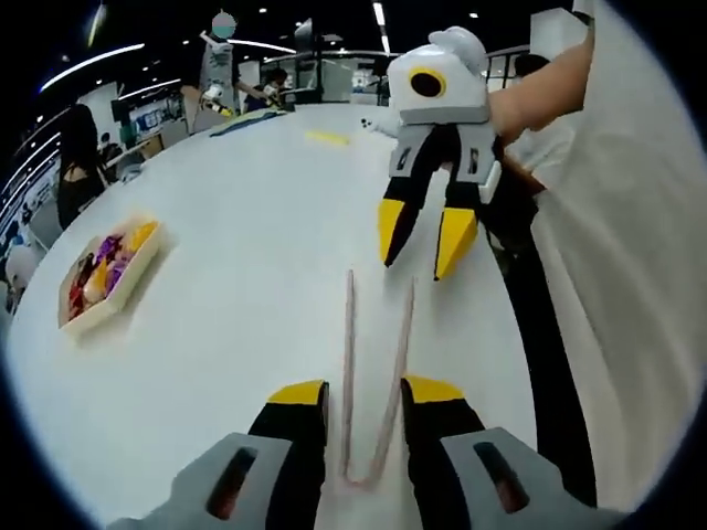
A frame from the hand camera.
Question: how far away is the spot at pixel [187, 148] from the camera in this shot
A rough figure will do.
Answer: The spot at pixel [187, 148] sits about 0.60 meters away.

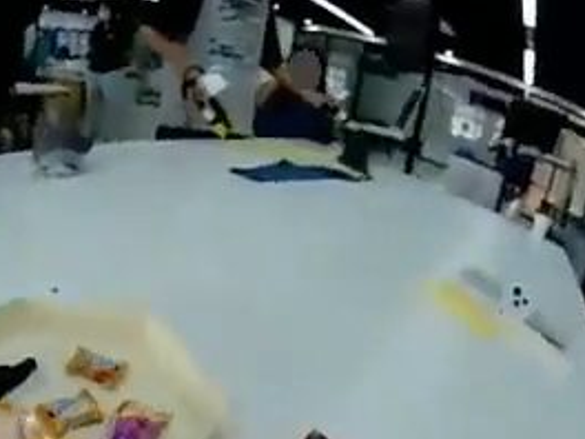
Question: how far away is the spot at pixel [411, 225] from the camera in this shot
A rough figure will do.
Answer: The spot at pixel [411, 225] sits about 1.04 meters away.

